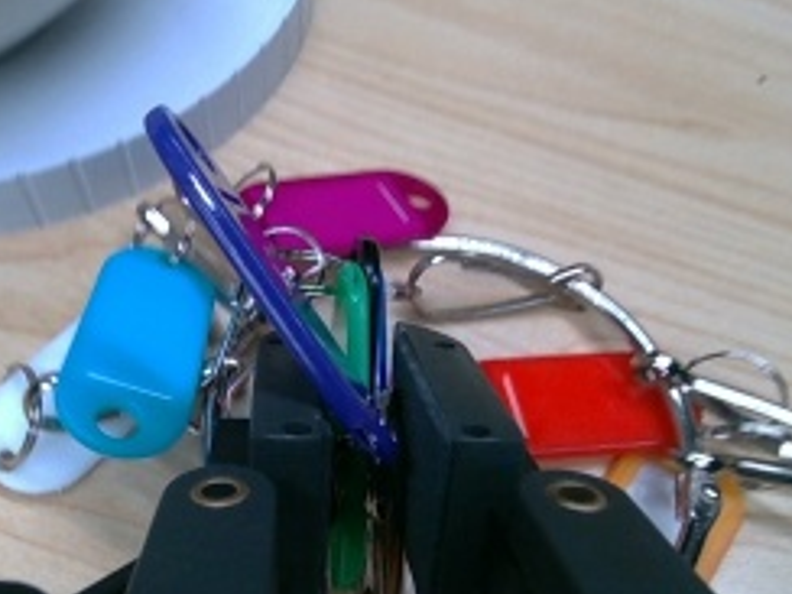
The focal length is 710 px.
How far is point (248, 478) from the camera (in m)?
0.074
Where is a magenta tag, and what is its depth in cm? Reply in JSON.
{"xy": [348, 206], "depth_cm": 13.1}
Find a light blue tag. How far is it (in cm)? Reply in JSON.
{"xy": [134, 352], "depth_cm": 9.5}
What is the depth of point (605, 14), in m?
0.186
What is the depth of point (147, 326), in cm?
9.8
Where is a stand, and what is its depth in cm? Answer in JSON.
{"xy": [99, 150], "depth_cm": 13.9}
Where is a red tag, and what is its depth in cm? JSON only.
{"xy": [566, 400], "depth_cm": 12.1}
